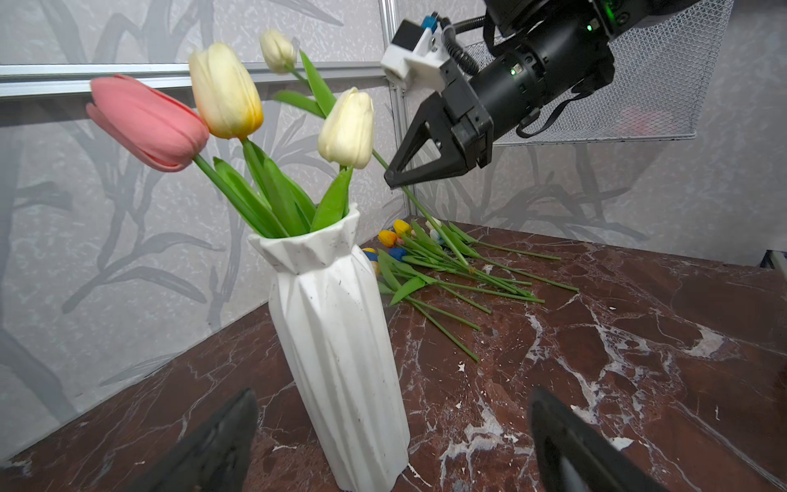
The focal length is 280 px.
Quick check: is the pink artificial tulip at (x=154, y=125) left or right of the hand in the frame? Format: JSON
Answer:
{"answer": "left"}
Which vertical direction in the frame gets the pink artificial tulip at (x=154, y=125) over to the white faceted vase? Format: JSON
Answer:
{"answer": "down"}
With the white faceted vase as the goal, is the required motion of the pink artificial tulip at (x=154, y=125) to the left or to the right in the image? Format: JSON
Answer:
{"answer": "right"}
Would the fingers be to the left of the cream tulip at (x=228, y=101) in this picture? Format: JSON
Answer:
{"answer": false}
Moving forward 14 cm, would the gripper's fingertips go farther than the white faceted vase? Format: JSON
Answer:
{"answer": true}
